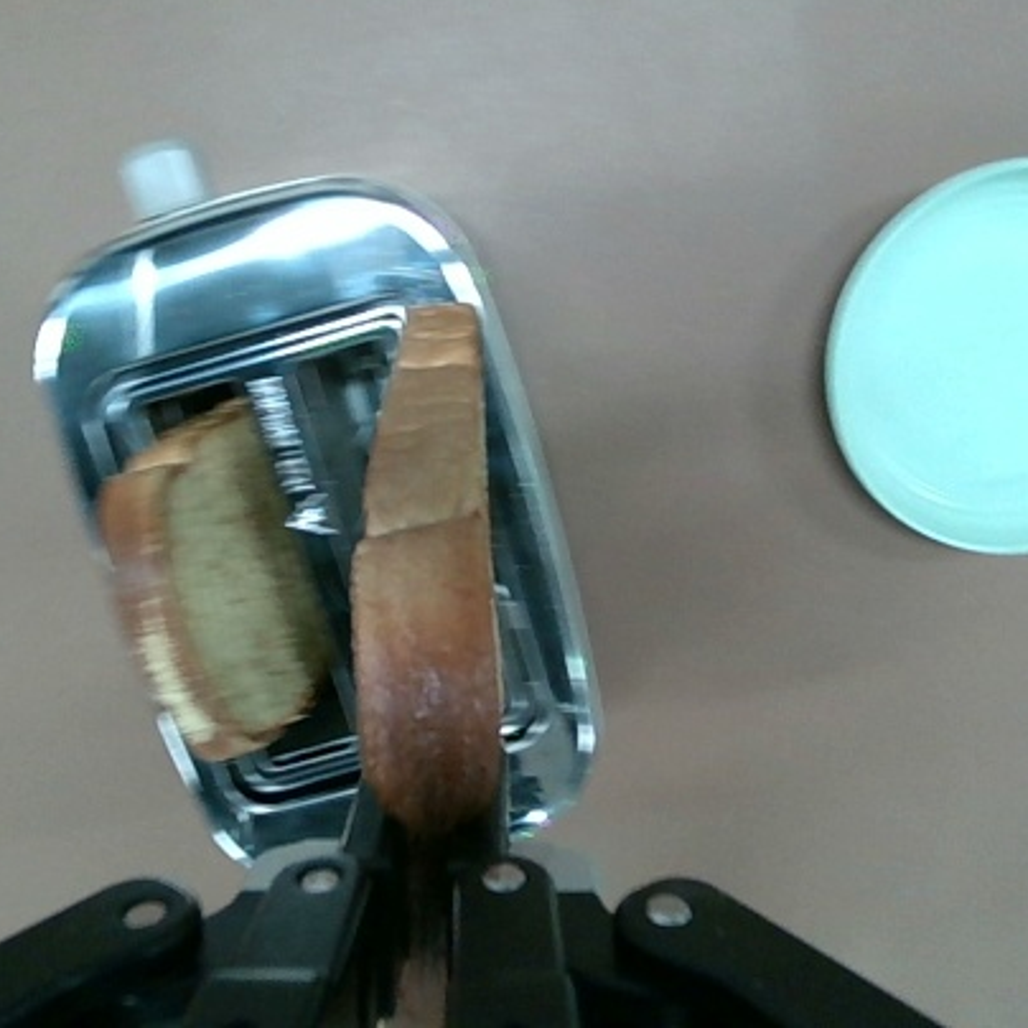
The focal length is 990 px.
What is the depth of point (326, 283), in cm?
31.7
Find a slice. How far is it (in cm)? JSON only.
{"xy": [209, 568], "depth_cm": 31.0}
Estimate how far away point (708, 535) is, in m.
0.528
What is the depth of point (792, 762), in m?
0.554
